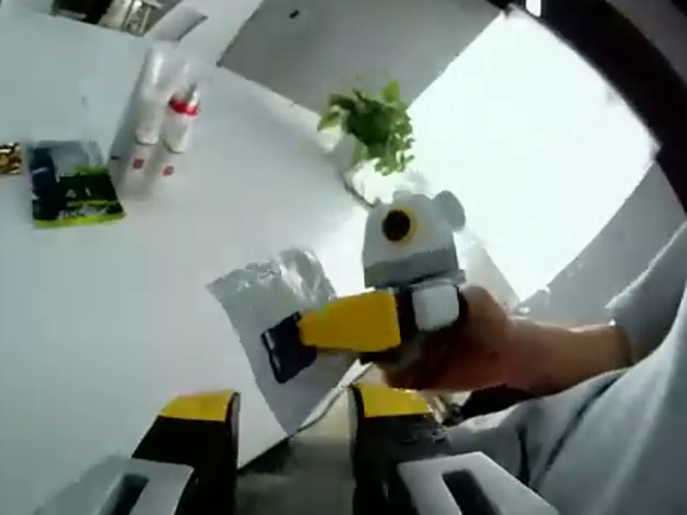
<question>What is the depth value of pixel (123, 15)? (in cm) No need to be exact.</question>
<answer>about 235 centimetres</answer>
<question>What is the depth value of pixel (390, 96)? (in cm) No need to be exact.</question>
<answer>about 108 centimetres</answer>
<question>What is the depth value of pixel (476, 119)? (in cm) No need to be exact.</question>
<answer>about 227 centimetres</answer>
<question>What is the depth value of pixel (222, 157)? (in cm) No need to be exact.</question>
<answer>about 56 centimetres</answer>
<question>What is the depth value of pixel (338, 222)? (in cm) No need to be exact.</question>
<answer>about 76 centimetres</answer>
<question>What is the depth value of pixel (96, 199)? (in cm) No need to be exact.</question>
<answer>about 27 centimetres</answer>
